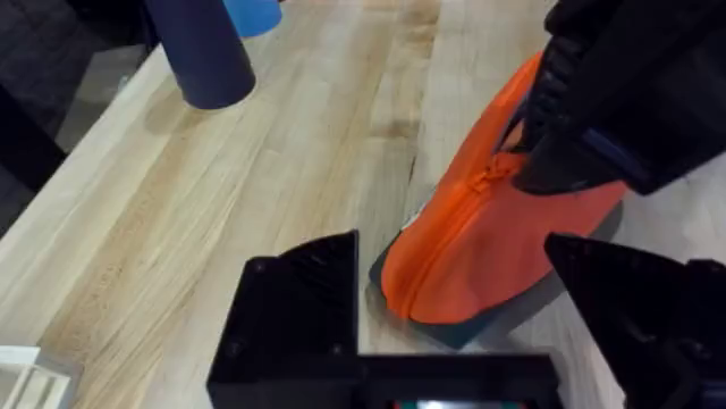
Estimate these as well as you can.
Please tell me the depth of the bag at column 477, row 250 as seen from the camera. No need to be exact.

21 centimeters

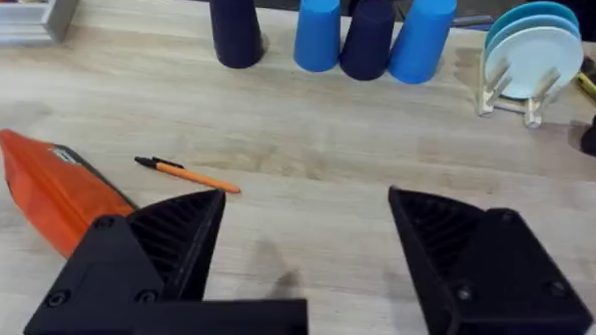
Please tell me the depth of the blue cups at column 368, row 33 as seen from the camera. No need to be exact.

49 centimeters

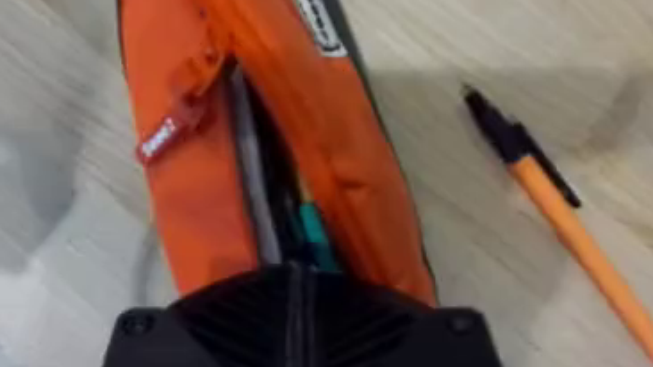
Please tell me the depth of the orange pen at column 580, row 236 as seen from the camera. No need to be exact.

27 centimeters

